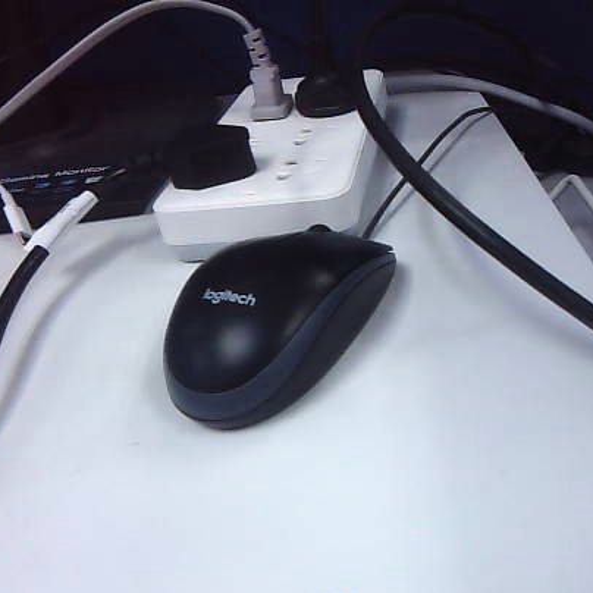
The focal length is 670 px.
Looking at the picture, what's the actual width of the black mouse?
5.8 cm
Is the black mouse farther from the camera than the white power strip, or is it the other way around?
The white power strip
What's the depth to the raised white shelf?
19.0 cm
